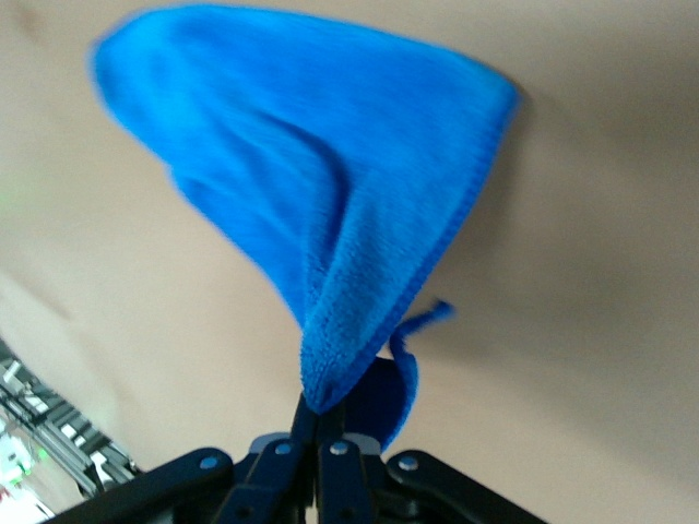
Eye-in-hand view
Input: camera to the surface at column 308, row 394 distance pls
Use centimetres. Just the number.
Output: 14.4
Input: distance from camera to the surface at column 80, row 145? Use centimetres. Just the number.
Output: 35.2
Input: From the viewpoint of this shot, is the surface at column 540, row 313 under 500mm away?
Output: yep
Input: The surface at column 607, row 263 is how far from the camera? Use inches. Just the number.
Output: 7.2
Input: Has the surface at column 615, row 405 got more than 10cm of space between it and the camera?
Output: yep
